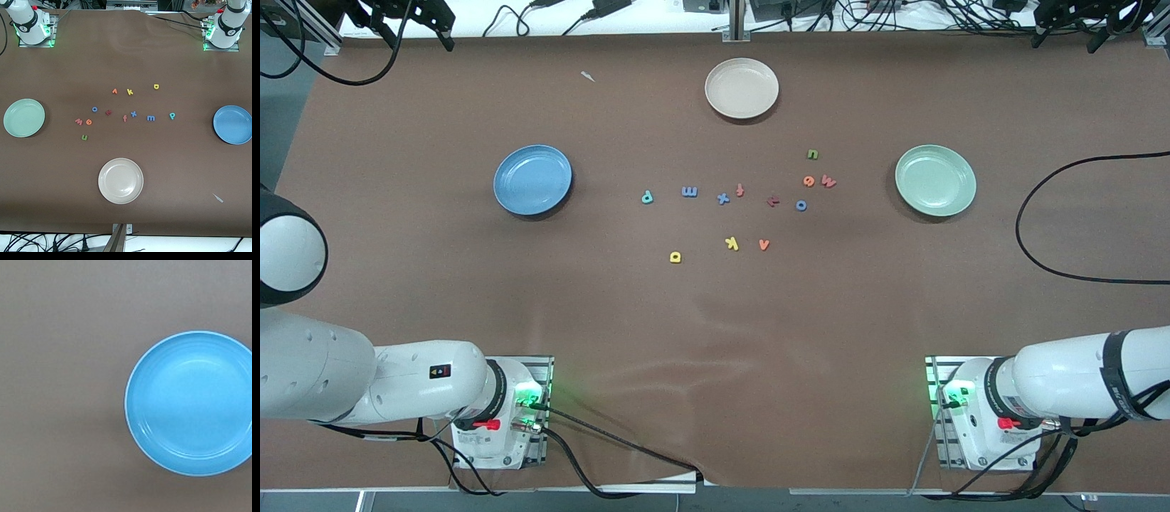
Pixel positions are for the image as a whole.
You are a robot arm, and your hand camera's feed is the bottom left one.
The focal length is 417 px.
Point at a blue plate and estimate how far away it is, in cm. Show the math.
Position in the image: (198, 405)
Edges: (199, 331), (199, 475)
Apparent size = 475 − 331 = 144 px
True size ≈ 19.5 cm
Distance = focal length × true size ÷ apparent size = 417 × 19.5 ÷ 144 = 56.5 cm
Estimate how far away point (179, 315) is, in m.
0.552
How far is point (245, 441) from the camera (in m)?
0.568
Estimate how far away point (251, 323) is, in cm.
55.2
